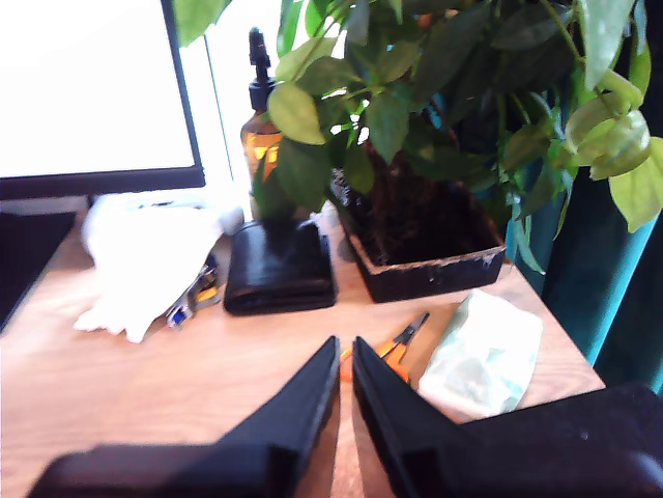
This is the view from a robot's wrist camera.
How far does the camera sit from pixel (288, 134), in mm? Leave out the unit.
331
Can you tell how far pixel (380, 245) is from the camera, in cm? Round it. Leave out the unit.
45
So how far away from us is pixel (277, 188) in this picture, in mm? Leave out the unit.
451
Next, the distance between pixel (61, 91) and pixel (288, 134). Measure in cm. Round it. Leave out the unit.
15
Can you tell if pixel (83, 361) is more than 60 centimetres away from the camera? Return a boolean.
false
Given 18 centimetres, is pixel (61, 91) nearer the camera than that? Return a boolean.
false
